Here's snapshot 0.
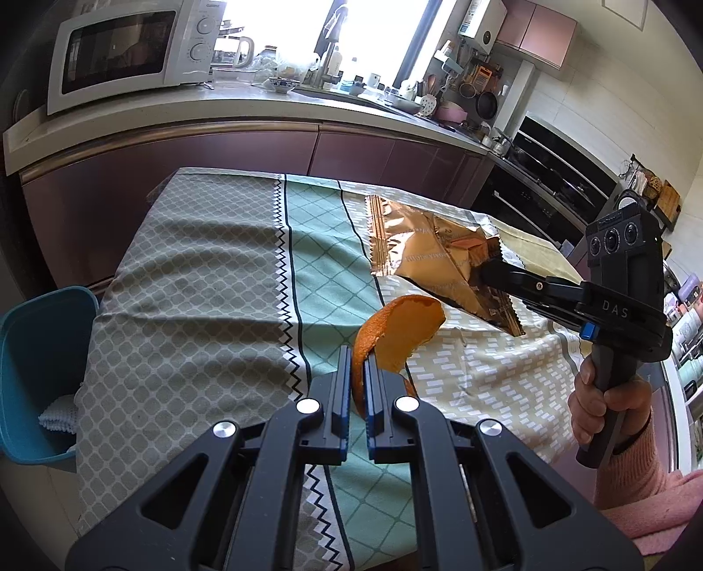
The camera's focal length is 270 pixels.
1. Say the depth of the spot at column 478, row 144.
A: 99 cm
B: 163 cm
B
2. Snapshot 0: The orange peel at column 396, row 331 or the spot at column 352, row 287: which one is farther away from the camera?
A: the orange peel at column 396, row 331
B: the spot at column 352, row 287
B
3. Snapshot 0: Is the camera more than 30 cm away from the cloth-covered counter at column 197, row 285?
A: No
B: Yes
A
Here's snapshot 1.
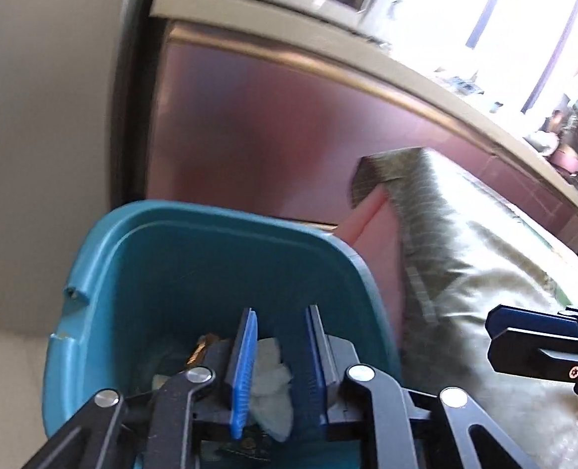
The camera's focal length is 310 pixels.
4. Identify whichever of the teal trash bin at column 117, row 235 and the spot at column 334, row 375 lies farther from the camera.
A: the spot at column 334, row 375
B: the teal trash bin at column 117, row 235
B
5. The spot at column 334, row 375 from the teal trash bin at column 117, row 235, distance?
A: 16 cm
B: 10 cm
A
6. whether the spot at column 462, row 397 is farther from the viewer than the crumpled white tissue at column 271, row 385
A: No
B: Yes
A
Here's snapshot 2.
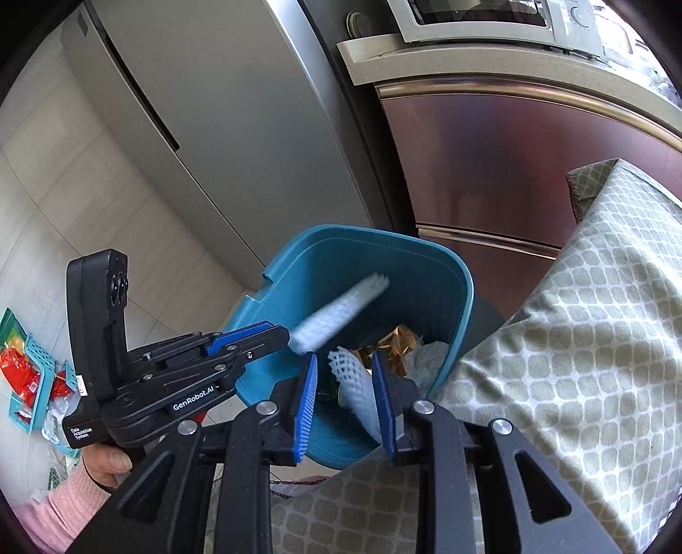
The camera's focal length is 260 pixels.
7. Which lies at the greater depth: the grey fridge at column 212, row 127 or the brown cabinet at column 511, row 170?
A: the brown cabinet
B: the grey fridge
B
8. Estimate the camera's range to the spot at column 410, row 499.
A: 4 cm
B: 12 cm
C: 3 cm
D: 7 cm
D
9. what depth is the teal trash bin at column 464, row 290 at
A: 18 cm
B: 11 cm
A
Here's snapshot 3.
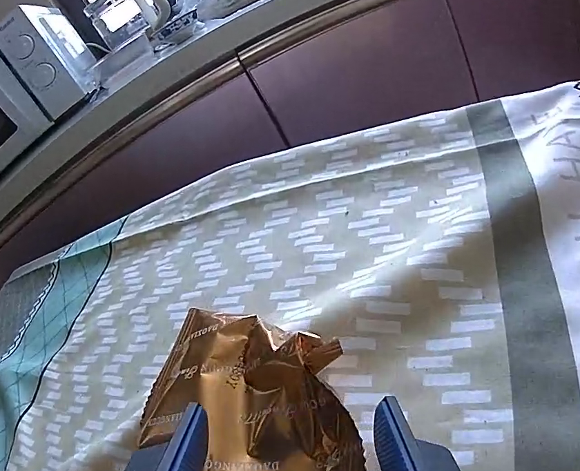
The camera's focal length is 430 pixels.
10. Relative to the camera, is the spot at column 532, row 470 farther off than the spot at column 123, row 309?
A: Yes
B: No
B
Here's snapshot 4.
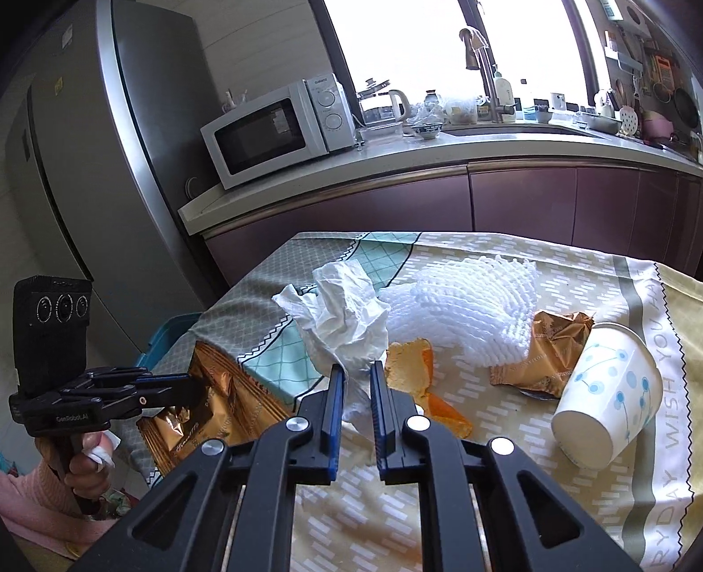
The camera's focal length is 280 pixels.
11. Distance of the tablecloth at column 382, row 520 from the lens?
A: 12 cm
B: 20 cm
A
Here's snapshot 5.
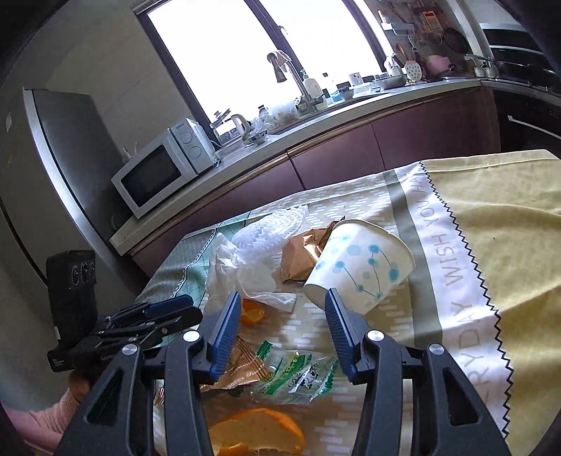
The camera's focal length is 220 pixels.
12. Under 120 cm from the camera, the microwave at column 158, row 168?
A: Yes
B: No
A
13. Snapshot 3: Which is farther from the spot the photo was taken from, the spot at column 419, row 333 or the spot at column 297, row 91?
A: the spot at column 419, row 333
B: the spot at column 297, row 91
B
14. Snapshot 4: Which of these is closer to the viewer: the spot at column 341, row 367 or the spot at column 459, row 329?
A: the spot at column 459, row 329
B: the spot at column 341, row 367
B
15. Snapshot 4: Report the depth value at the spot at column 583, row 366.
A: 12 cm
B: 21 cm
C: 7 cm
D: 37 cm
A
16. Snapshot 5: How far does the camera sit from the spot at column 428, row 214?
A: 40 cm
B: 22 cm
B
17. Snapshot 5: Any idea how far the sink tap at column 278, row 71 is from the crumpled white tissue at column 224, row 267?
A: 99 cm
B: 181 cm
A
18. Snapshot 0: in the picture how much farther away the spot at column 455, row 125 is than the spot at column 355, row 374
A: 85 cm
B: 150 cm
B
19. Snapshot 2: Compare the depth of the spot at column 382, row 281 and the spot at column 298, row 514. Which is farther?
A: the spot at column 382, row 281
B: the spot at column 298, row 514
A
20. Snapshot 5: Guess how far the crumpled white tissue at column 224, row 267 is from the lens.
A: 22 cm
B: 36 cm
A
